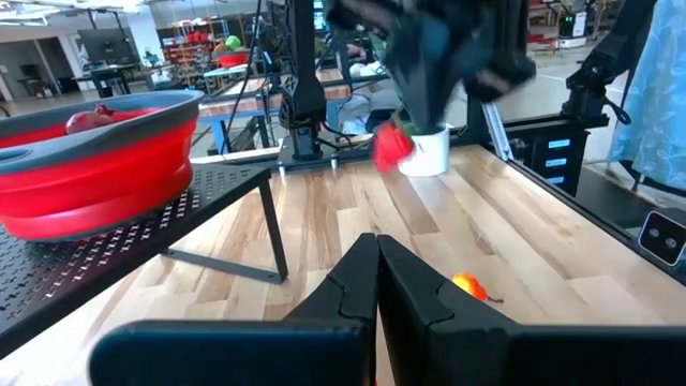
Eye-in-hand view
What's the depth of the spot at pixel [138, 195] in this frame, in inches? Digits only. 10.0
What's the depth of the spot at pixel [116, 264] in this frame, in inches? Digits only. 8.7
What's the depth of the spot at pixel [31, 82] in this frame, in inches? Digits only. 148.4
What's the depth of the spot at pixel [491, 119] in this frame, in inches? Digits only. 27.1
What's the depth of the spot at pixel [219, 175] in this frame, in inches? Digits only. 13.6
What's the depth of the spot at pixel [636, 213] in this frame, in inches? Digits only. 76.8
